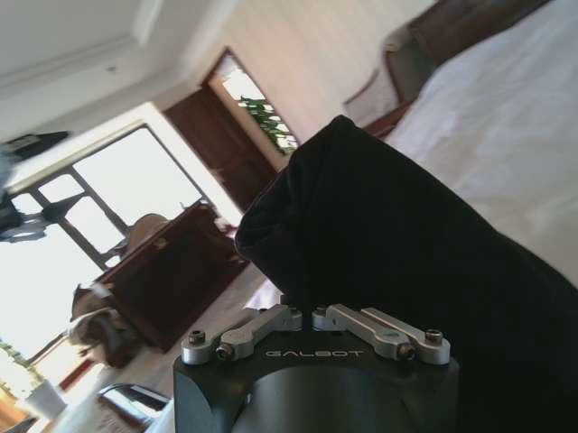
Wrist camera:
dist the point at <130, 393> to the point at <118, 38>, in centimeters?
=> About 382.8 cm.
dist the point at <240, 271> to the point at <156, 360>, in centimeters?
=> About 116.6 cm.
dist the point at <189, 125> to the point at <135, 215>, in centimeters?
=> About 141.1 cm.
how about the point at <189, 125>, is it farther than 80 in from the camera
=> Yes.
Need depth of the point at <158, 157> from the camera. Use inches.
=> About 196.5 in.
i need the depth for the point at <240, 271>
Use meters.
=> About 3.713 m.
